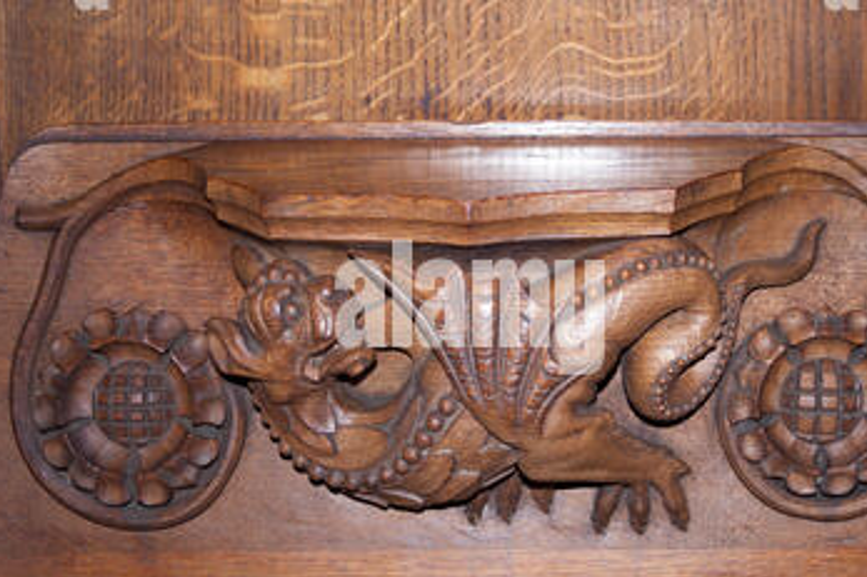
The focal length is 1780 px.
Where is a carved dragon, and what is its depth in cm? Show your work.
Location: (493, 385)
Opposite edges: (223, 370), (808, 271)
Size in the image = √((808 − 223)² + (370 − 271)²) = 593 px
Actual size ≈ 35.3 cm
Depth = focal length × actual size ÷ size in the image = 1780 × 35.3 ÷ 593 = 106.0 cm
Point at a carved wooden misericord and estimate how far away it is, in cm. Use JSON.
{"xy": [463, 375], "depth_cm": 104.8}
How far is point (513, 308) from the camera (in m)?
1.042
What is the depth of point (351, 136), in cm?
110.5
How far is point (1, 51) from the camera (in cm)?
112.1
